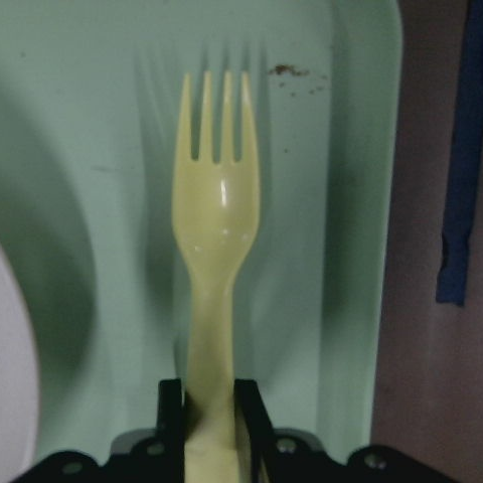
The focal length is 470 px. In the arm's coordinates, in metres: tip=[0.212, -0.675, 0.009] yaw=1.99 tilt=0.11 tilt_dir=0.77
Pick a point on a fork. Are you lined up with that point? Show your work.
Fork: at (216, 195)
Where the gripper would land: (207, 411)
Gap right in the image ≈ 0.002 m
Gap up in the image ≈ 0.075 m
Image right, in the arm's axes = (cos(yaw), sin(yaw)) = (cos(1.99), sin(1.99)) = (-0.407, 0.913)
Image up, in the arm's axes = (-sin(yaw), cos(yaw)) = (-0.913, -0.407)
Move = gap right × image right + gap up × image up = 0.002 × (-0.407, 0.913) + 0.075 × (-0.913, -0.407) = (-0.069, -0.029) m
Target = tip + move = (0.212, -0.675) + (-0.069, -0.029) = (0.143, -0.704) m
Distance to move = √((-0.069)² + (-0.029)²) = 0.075 m
Lined up (within 0.02 m)? 0.075 ≥ 0.02, so no
